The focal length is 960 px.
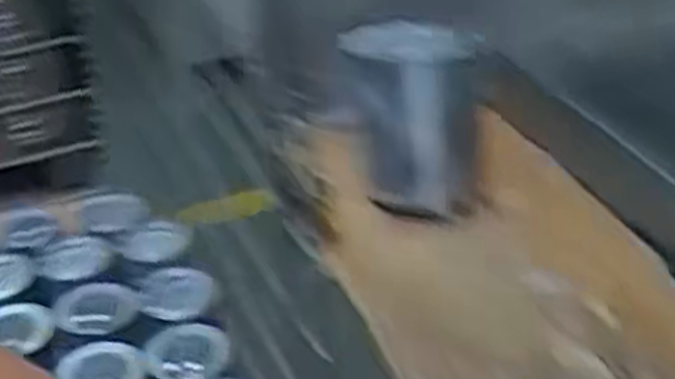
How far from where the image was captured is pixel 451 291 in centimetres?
64.8

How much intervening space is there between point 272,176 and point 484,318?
199mm

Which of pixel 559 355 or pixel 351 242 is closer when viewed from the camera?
pixel 559 355

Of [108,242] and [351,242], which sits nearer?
[351,242]

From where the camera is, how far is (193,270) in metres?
1.088

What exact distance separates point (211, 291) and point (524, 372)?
54.2 centimetres

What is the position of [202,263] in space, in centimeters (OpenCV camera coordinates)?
(-15.4, 8.5, 109.1)

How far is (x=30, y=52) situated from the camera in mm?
1745

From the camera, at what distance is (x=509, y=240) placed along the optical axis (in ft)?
2.254

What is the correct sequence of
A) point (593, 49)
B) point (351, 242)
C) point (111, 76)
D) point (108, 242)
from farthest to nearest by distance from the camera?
point (111, 76), point (108, 242), point (593, 49), point (351, 242)

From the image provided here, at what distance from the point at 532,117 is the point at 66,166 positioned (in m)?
1.237

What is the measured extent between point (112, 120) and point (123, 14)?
0.419 metres

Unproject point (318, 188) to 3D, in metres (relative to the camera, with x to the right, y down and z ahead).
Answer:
(-0.013, -0.001, 0.673)

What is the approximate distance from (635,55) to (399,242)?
0.435 metres

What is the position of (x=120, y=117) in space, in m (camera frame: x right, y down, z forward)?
(-0.379, -0.126, 1.655)

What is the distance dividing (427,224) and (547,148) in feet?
0.447

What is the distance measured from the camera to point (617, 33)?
95.3 centimetres

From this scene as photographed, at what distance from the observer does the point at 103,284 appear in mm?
1077

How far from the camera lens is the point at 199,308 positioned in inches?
41.41

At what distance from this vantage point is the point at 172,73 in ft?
3.959

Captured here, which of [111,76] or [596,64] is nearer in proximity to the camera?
[596,64]

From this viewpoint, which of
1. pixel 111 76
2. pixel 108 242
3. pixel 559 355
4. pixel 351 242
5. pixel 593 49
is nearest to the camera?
pixel 559 355

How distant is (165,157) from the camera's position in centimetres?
161.6
